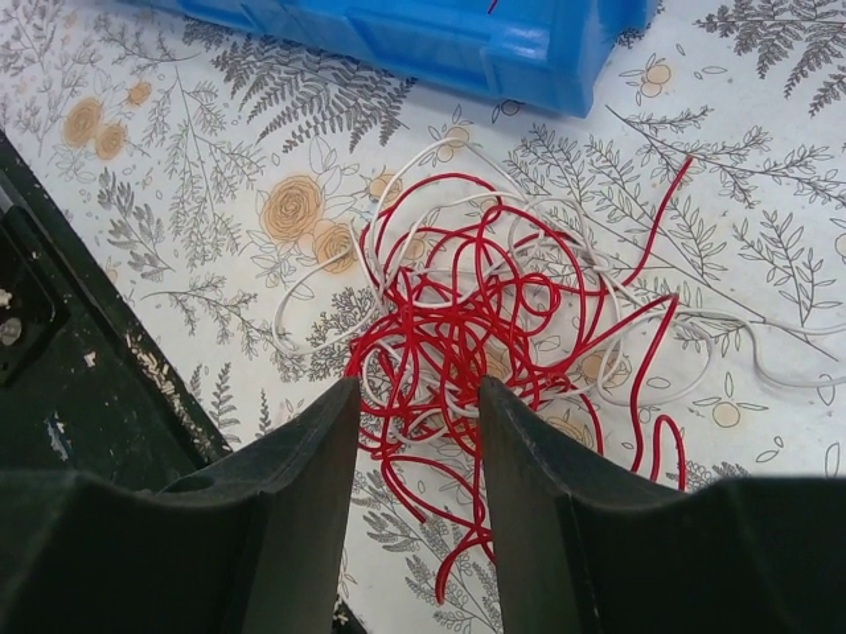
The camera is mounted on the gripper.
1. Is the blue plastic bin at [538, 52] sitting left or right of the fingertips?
right
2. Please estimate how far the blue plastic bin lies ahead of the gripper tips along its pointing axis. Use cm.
11.7
